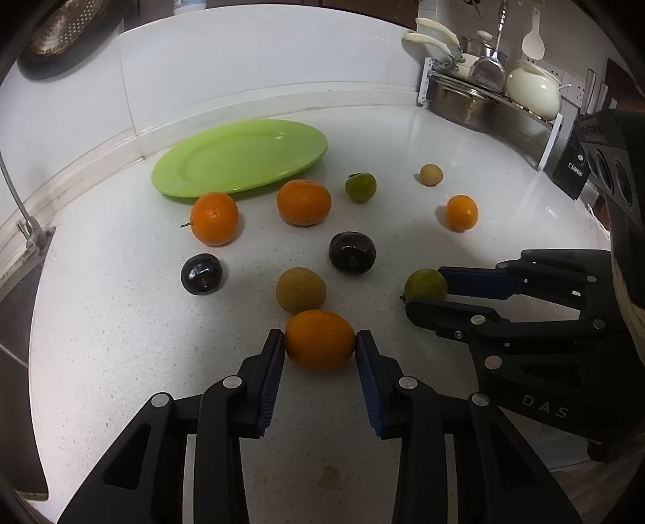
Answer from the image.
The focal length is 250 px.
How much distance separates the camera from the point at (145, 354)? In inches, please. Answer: About 4.8 in from the camera.
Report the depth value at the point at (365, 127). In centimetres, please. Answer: I'd say 36.7 cm.
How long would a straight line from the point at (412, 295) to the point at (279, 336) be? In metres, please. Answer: 0.079 m
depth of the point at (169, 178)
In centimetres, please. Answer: Roughly 22.3 cm from the viewpoint.
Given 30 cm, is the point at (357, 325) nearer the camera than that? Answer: Yes
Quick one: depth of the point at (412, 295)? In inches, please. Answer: Its depth is about 5.4 in.
